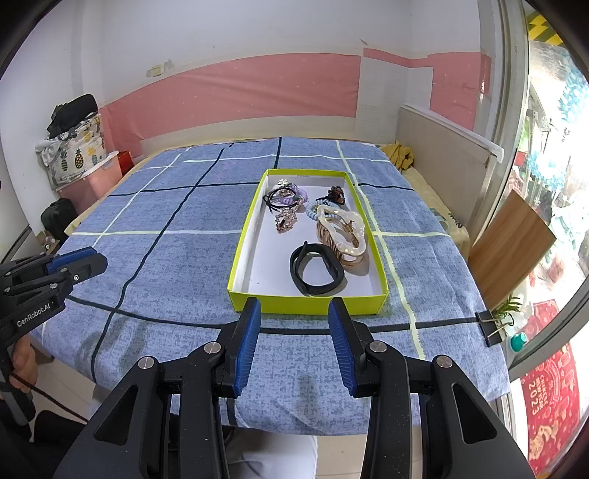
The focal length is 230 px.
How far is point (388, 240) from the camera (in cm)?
29.9
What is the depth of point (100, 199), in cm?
102.0
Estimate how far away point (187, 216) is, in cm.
34.7
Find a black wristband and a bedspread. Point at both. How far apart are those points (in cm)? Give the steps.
Black wristband: at (334, 266), depth ≈ 24.0 cm
Bedspread: at (166, 231), depth ≈ 31.5 cm
Offset across the image ≈ 24.6 cm
Depth offset = 31.5 − 24.0 = 7.5 cm
Distance = √(offset across the image² + depth offset²) = √(24.6² + 7.5²) = 25.7 cm
